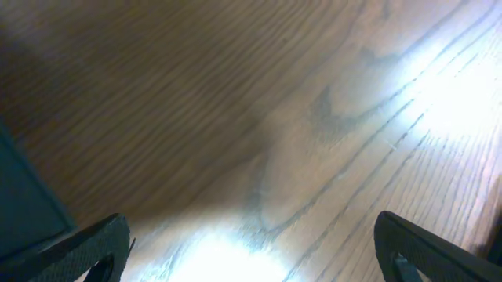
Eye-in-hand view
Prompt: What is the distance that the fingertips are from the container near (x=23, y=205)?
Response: Approx. 12.3 centimeters.

